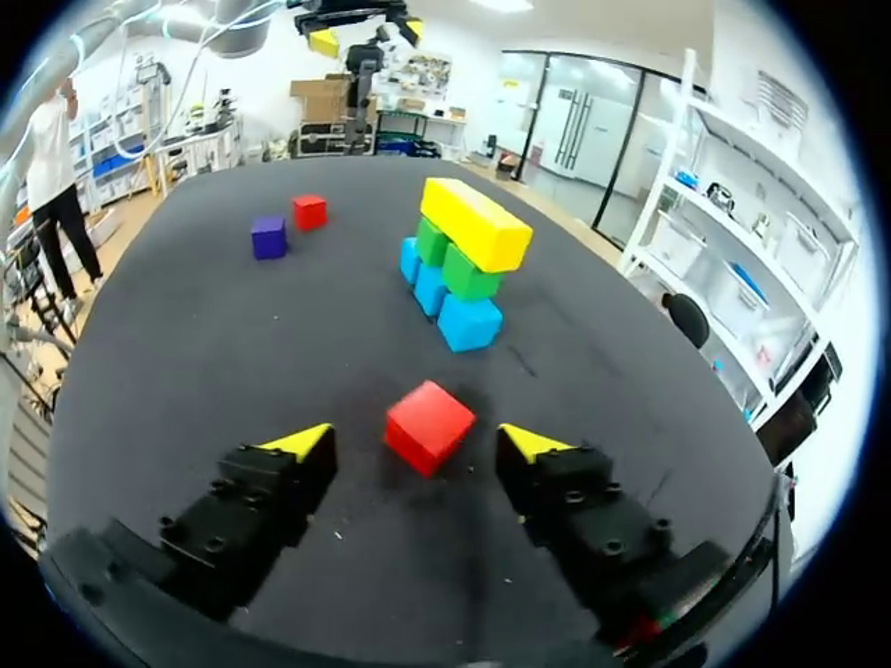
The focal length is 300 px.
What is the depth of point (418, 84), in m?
3.307
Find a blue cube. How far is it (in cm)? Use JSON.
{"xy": [468, 323], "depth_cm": 18.6}
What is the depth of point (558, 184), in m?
3.420
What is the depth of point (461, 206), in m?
0.176
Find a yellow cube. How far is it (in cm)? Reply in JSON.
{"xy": [490, 235], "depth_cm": 15.8}
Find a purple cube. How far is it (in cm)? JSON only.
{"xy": [267, 233], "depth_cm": 22.9}
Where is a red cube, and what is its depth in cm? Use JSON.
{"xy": [428, 423], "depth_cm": 12.5}
